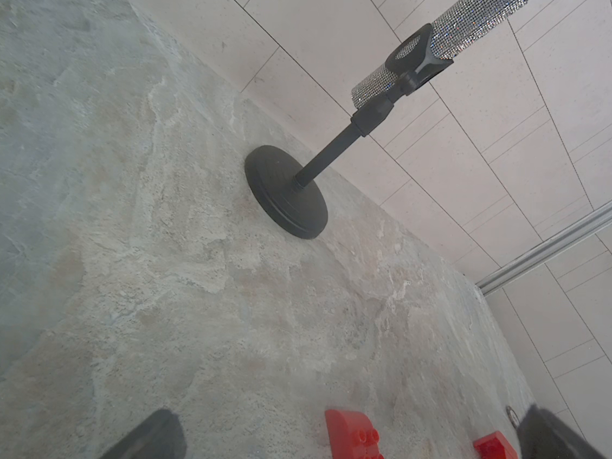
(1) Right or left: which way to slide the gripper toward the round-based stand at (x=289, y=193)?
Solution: I'd say left.
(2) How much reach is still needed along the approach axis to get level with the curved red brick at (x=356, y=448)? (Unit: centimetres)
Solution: The curved red brick at (x=356, y=448) is 9.1 centimetres ahead.
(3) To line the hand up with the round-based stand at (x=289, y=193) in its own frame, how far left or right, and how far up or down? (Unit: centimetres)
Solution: The alignment correction needed for the round-based stand at (x=289, y=193) in gripper coordinates is 6.7 centimetres to the left and 6.2 centimetres down.
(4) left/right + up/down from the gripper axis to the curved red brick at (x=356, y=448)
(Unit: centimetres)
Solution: The alignment correction needed for the curved red brick at (x=356, y=448) in the gripper's frame is 0.2 centimetres to the right and 15.7 centimetres down.
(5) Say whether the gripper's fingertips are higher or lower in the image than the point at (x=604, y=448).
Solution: The gripper's fingertips are higher in the image.
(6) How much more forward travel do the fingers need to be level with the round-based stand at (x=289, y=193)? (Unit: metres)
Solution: Approximately 0.276 metres.
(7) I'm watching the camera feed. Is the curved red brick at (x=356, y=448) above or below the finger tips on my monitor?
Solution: In the photo, the curved red brick at (x=356, y=448) is below the finger tips.
